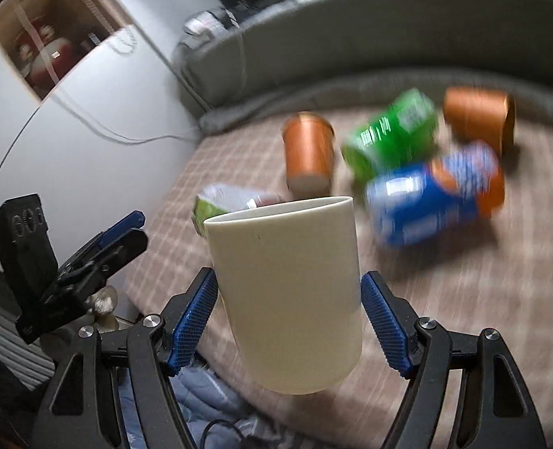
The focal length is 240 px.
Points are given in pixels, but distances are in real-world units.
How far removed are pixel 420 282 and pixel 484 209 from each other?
0.279ft

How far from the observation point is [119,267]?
0.146 meters

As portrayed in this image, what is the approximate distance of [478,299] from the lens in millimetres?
144

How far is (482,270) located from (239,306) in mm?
200

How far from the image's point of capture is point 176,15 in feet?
1.478

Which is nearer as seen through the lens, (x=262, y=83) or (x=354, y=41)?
(x=354, y=41)

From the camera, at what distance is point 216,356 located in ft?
0.807

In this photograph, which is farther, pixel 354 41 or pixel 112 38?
pixel 112 38

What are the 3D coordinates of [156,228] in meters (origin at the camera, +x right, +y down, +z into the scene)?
(-0.251, 0.011, 0.468)

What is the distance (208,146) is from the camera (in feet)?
1.783

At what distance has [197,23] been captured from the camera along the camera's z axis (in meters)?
0.368

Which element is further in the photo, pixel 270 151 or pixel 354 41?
pixel 270 151

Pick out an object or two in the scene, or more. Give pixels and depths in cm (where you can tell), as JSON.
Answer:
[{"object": "green can", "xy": [393, 134], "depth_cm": 21.5}, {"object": "checked bed cover", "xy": [484, 296], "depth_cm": 14.1}, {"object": "orange cup", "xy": [310, 150], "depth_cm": 26.9}, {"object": "white wall", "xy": [68, 138]}, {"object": "blue can", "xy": [433, 201], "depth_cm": 15.9}, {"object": "cream cup", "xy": [290, 296], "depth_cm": 9.0}]

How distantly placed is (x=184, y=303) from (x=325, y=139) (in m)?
0.252

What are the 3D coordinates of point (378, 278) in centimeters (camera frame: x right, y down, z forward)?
(4.6, 2.6, 10.4)

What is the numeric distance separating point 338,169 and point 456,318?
22.6 centimetres

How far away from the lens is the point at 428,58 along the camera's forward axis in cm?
24.1

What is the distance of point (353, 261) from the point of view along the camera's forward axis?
105 millimetres
